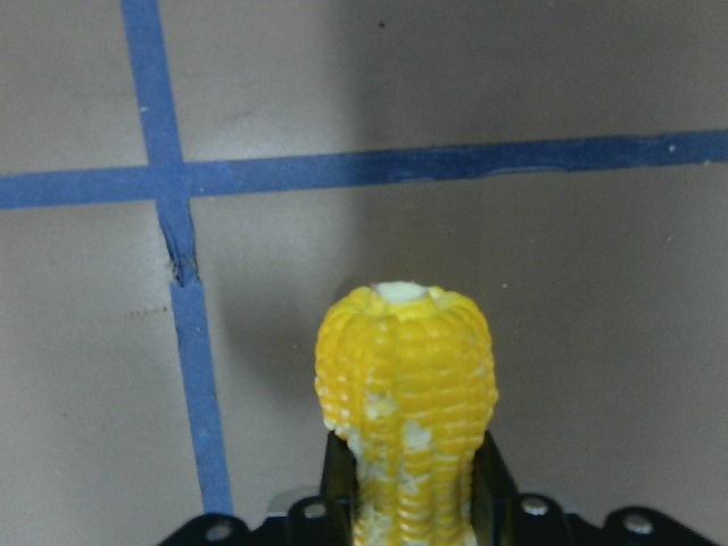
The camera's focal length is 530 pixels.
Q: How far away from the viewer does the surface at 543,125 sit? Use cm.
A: 16.5 centimetres
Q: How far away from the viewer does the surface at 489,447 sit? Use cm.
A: 14.4 centimetres
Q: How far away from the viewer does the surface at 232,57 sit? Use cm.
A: 15.6 centimetres
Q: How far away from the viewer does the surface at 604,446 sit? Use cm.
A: 19.9 centimetres
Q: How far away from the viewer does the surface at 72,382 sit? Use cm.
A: 17.8 centimetres
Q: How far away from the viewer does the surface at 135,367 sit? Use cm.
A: 17.9 centimetres
